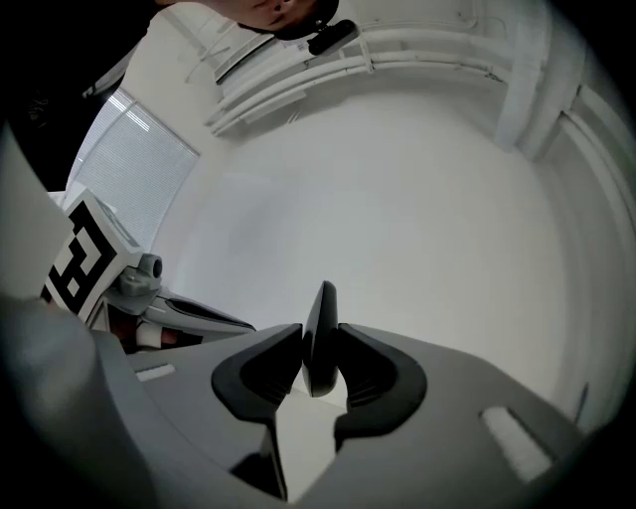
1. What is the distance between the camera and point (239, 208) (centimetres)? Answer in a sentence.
From the viewpoint of this photo, point (239, 208) is 103.1 cm away.
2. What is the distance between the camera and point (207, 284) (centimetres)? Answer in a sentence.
From the viewpoint of this photo, point (207, 284) is 90.8 cm away.
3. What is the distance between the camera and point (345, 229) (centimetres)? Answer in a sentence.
From the viewpoint of this photo, point (345, 229) is 62.9 cm away.
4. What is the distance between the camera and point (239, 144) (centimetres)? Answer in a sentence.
From the viewpoint of this photo, point (239, 144) is 168.6 cm away.
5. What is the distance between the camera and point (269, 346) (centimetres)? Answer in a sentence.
From the viewpoint of this photo, point (269, 346) is 7.0 cm away.
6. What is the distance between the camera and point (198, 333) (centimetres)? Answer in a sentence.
From the viewpoint of this photo, point (198, 333) is 9.3 cm away.
